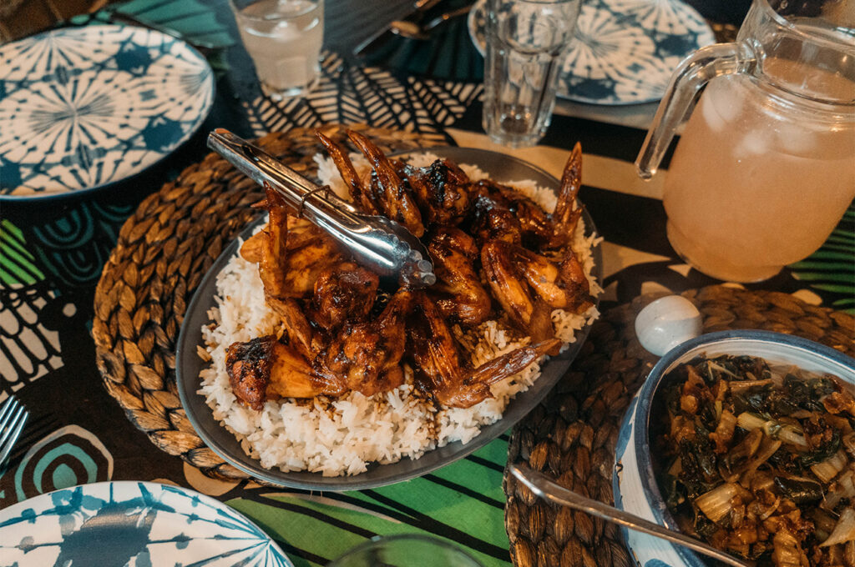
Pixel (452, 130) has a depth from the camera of 76.8 centimeters.
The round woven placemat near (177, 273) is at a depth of 61.8 centimeters.
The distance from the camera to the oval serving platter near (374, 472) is 46.8 centimeters.
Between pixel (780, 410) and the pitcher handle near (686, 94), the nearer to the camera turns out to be pixel (780, 410).
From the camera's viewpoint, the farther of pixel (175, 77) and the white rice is pixel (175, 77).
